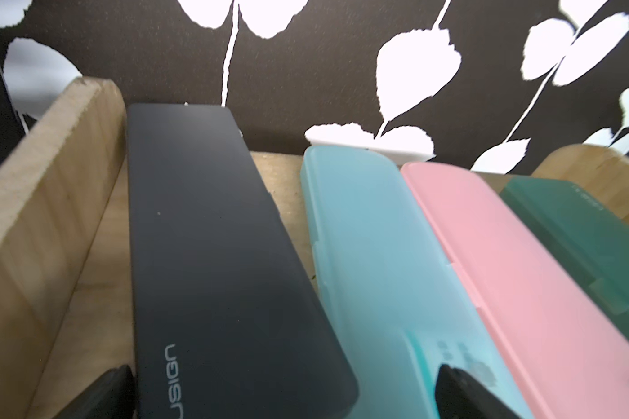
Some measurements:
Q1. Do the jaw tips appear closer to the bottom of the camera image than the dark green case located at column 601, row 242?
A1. yes

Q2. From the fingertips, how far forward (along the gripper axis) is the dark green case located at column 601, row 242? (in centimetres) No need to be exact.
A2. around 10 cm

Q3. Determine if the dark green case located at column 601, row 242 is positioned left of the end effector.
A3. no

